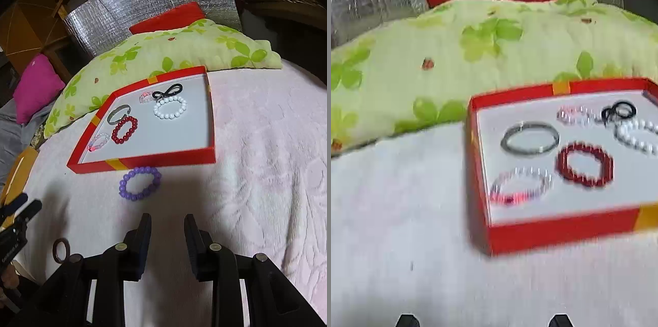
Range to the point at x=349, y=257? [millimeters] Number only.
253
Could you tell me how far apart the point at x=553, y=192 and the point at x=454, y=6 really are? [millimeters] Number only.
511
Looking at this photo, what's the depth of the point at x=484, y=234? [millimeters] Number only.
257
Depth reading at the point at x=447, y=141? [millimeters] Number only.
403
